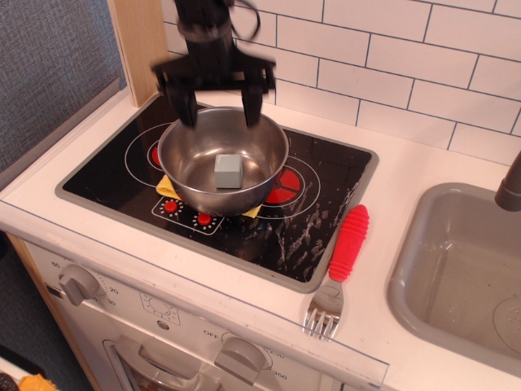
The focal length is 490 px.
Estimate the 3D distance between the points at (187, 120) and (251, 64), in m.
0.083
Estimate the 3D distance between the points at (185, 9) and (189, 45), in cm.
3.0
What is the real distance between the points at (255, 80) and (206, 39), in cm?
6.4
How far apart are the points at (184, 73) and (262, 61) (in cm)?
6.4
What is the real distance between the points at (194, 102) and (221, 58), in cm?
7.9
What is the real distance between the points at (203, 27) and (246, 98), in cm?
7.7
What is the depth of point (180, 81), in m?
0.417
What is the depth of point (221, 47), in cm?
37.4
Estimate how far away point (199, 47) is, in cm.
37.5
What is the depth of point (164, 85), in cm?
42.0
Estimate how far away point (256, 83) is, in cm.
40.9
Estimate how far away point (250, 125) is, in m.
0.446
